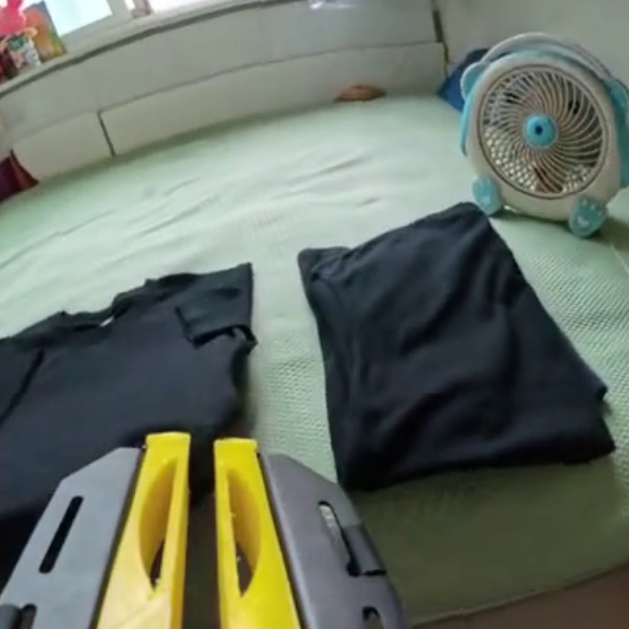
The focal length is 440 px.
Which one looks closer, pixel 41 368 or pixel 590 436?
pixel 590 436

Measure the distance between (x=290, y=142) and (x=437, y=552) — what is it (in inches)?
42.89

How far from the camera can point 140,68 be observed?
140.2cm

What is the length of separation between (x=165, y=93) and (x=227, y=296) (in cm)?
124.2

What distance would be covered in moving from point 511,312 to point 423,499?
0.752ft

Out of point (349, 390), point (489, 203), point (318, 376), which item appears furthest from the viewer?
point (489, 203)

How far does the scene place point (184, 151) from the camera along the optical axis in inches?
52.27

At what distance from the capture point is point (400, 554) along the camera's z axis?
31.8cm

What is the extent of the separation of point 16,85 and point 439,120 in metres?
1.39

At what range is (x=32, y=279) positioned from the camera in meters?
0.79

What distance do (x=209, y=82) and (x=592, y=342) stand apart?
57.84 inches

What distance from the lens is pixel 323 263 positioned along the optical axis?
21.53 inches

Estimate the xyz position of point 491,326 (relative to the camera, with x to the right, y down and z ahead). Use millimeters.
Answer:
(178, 4, 441)

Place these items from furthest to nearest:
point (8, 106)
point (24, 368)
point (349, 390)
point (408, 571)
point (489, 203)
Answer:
point (8, 106) → point (489, 203) → point (24, 368) → point (349, 390) → point (408, 571)

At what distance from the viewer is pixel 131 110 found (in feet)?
4.80

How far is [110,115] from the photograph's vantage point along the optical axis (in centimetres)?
145.2

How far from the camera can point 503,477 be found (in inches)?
13.54

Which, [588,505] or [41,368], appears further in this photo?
[41,368]

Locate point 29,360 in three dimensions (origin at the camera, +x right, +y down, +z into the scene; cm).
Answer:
(-39.9, 4.5, 53.9)

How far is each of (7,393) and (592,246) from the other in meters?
0.84

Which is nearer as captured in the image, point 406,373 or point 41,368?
point 406,373

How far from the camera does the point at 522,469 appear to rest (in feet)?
1.13

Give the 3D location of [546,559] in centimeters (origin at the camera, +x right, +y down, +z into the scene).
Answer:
(21.5, 19.2, 32.4)
